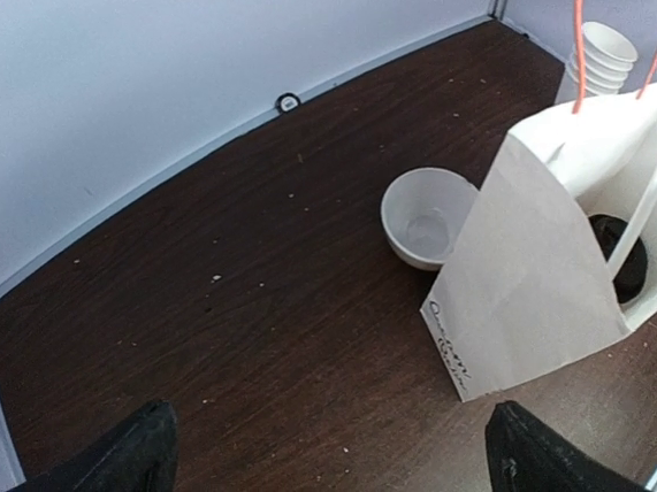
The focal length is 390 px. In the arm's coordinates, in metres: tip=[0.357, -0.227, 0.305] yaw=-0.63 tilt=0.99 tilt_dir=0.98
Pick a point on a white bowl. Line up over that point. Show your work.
White bowl: pixel (427, 204)
Going straight down, the gripper lands at: (348, 440)
Error right in the image ≈ 0.095 m
Error up in the image ≈ 0.252 m
Image right, in the arm's axes = (cos(yaw), sin(yaw)) = (cos(-0.63), sin(-0.63)) = (0.808, -0.589)
Image up, in the arm's axes = (-sin(yaw), cos(yaw)) = (0.589, 0.808)
Move = error right × image right + error up × image up = 0.095 × (0.808, -0.589) + 0.252 × (0.589, 0.808) = (0.225, 0.148) m
Target = tip + move = (0.357, -0.227) + (0.225, 0.148) = (0.582, -0.079) m
Length of the move = √(0.225² + 0.148²) = 0.269 m
Already lined up (within 0.02 m)? 0.269 ≥ 0.02, so no
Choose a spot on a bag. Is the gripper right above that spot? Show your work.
Bag: pixel (521, 302)
Going straight down, the gripper lands at: (348, 440)
Error right in the image ≈ 0.105 m
Error up in the image ≈ 0.068 m
Image right, in the arm's axes = (cos(yaw), sin(yaw)) = (cos(-0.63), sin(-0.63)) = (0.808, -0.589)
Image up, in the arm's axes = (-sin(yaw), cos(yaw)) = (0.589, 0.808)
Move = error right × image right + error up × image up = 0.105 × (0.808, -0.589) + 0.068 × (0.589, 0.808) = (0.125, -0.007) m
Target = tip + move = (0.357, -0.227) + (0.125, -0.007) = (0.482, -0.234) m
Length of the move = √(0.125² + (-0.007)²) = 0.125 m
Lined up (within 0.02 m)? 0.125 ≥ 0.02, so no
